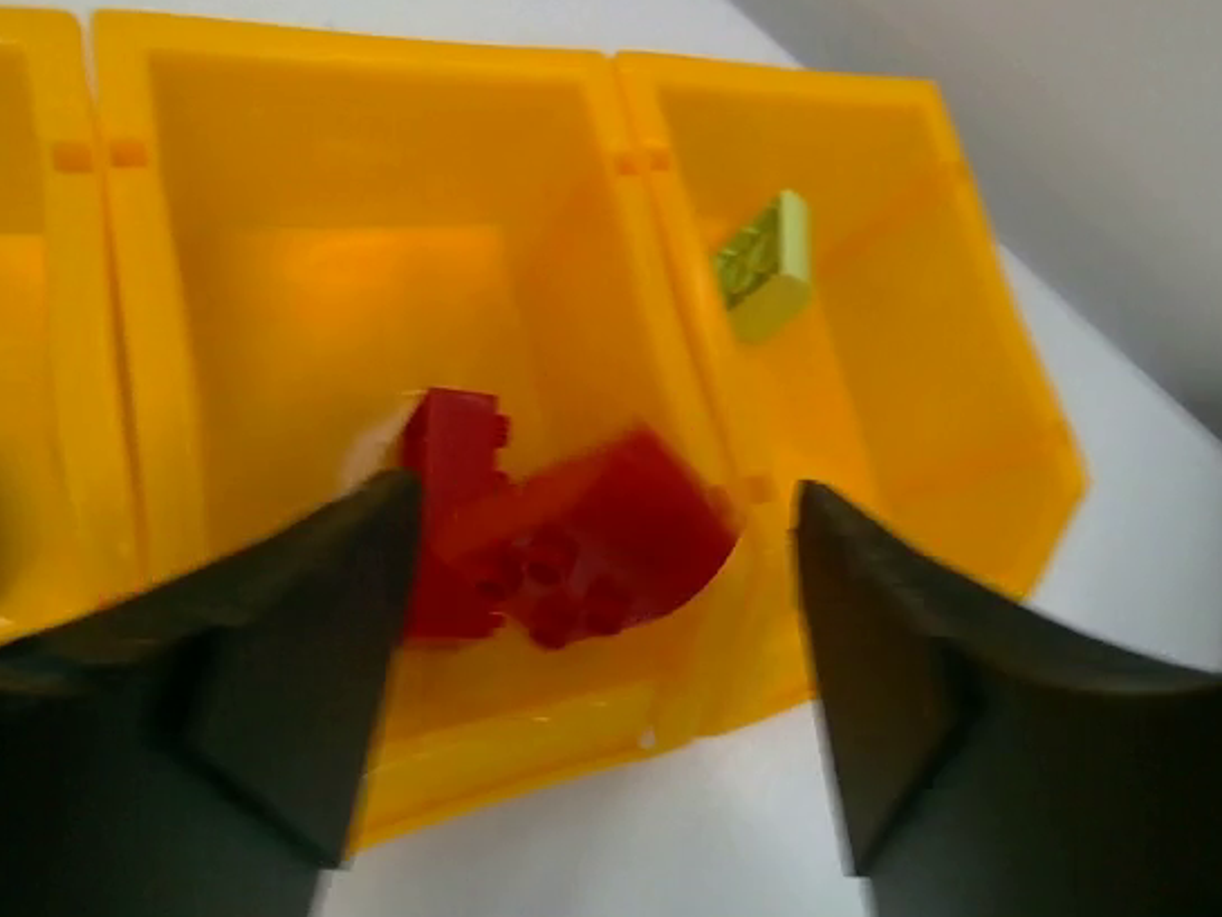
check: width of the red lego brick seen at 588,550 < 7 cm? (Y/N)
Y
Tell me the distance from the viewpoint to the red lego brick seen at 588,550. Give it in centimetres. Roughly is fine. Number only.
20
